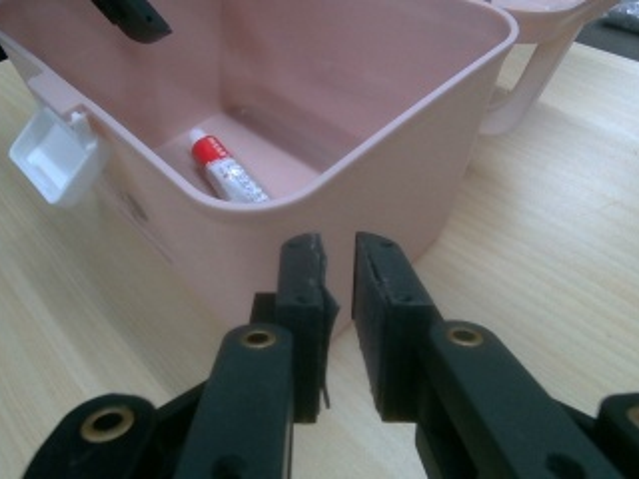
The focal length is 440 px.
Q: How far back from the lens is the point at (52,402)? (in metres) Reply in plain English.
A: Maybe 0.212 m.
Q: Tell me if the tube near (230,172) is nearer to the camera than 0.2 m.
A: no
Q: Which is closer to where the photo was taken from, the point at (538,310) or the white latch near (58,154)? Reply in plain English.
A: Looks like the white latch near (58,154).
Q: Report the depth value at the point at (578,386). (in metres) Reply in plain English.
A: Maybe 0.218 m.
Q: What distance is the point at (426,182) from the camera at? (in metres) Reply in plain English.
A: Depth: 0.190 m.
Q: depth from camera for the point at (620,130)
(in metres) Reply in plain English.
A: 0.338 m from the camera.
